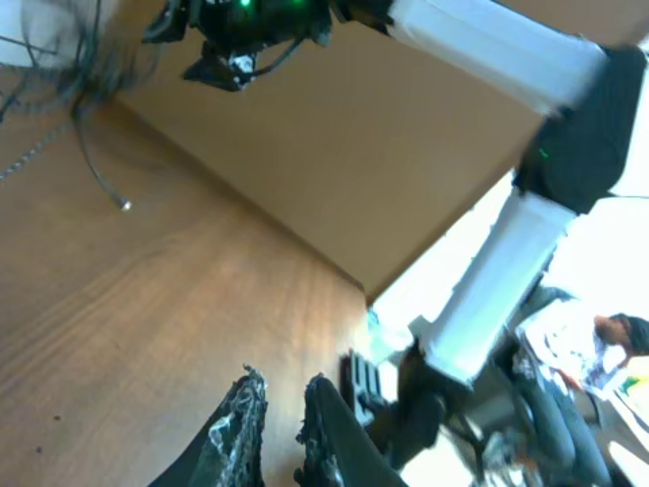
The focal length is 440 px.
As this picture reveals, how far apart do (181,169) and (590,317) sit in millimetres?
2405

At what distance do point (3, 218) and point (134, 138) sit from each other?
1.392 feet

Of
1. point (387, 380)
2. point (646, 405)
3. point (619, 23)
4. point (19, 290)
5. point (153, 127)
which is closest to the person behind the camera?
point (19, 290)

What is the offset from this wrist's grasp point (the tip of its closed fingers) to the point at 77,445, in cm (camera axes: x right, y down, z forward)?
(-17.8, 11.9, 22.0)

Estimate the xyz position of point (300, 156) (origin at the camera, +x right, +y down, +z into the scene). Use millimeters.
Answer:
(-53, -187, 944)

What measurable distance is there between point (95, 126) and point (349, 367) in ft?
1.970

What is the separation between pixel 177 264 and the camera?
23.32 inches

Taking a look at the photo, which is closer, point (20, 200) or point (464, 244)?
point (20, 200)

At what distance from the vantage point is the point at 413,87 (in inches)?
34.55

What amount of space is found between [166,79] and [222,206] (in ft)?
1.027

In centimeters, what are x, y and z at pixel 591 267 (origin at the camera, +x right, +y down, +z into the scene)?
(142.5, 12.7, 244.7)

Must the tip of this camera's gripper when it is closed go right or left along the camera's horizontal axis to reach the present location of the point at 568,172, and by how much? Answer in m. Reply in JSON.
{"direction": "right", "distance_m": 0.216}

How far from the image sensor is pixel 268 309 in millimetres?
663

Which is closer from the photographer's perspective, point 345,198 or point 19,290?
point 19,290

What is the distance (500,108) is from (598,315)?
6.620 ft

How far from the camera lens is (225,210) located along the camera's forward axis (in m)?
0.842

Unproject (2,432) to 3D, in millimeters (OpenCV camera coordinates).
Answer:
(-224, 131, 286)

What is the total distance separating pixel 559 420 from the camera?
7.422 ft

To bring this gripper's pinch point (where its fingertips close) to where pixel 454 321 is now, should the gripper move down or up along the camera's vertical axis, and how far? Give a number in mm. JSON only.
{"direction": "down", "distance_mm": 44}

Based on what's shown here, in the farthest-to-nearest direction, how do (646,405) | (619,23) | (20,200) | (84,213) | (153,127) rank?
(646,405) → (153,127) → (619,23) → (84,213) → (20,200)

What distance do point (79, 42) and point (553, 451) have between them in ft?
8.227

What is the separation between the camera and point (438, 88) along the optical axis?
874 mm

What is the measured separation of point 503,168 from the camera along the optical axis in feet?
2.999

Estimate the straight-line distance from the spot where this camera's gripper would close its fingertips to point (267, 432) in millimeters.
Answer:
406

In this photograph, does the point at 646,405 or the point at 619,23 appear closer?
the point at 619,23

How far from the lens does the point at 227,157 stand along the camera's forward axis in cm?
95.8

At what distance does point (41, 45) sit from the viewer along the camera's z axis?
2.417 ft
